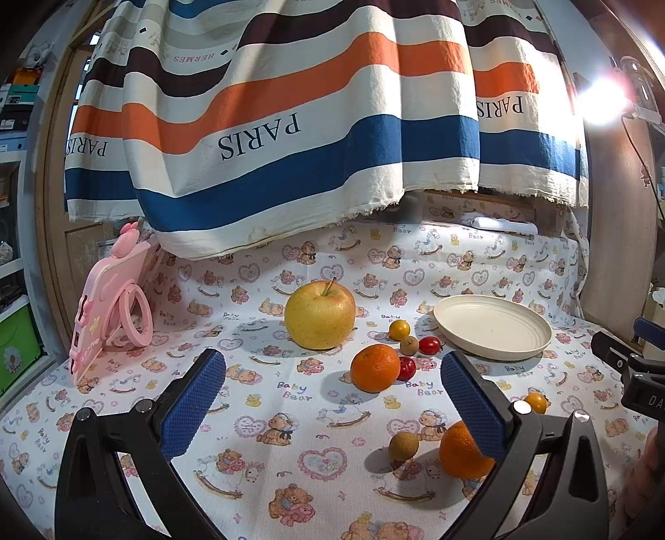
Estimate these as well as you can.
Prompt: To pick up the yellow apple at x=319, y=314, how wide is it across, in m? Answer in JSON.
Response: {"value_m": 0.084}

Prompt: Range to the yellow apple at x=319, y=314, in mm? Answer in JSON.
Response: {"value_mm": 284}

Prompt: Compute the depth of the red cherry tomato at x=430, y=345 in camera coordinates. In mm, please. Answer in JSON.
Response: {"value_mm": 287}

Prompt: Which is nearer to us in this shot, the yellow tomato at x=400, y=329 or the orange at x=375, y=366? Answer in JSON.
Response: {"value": "orange"}

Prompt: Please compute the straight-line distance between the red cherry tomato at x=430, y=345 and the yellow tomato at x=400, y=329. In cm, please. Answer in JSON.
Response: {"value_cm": 4.8}

